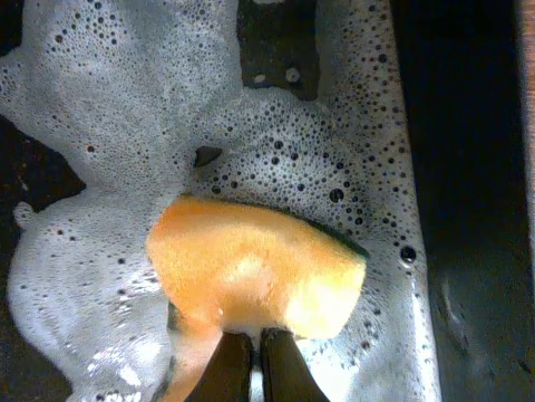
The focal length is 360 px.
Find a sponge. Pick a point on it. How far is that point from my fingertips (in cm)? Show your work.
Where the fingertips would meet: pixel (257, 330), depth ≈ 9.5 cm
Sponge: pixel (255, 273), depth ≈ 9.0 cm
Forward = object depth - fingertip depth = 9.0 - 9.5 = -0.5 cm
Right of the fingertips ≈ 0.0 cm
Down from the fingertips ≈ -1.6 cm
Distance = √(forward² + right² + down²) = √((-0.5)² + 0.0² + (-1.6)²) = 1.7 cm
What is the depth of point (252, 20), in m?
0.09
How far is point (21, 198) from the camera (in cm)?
10.3
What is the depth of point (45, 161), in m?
0.10
